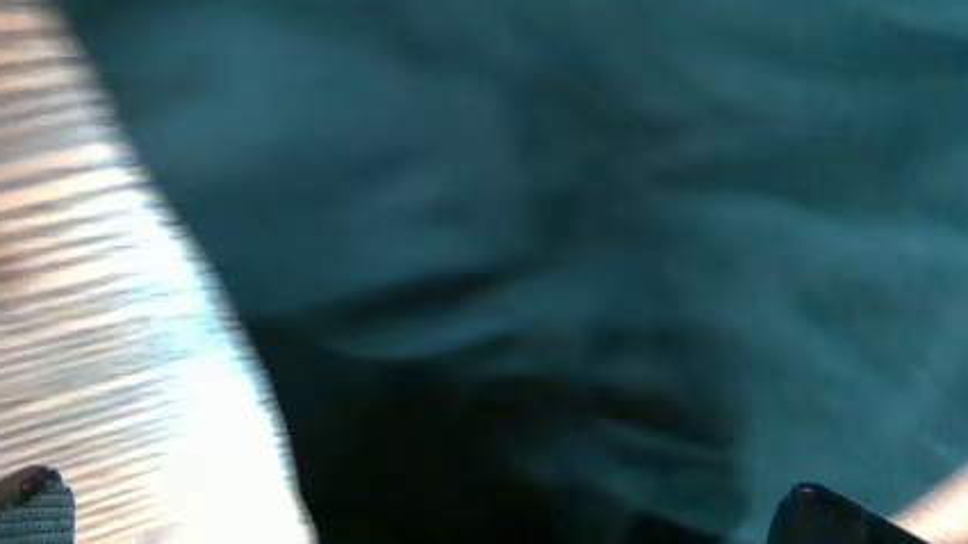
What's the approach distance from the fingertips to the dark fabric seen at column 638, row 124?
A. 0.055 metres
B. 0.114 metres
A

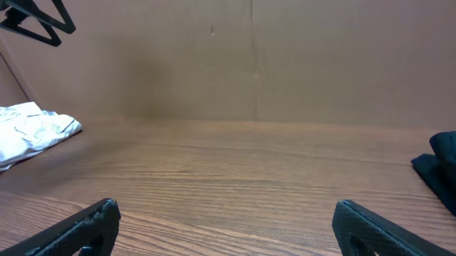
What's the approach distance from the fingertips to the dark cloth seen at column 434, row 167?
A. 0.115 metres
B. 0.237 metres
B

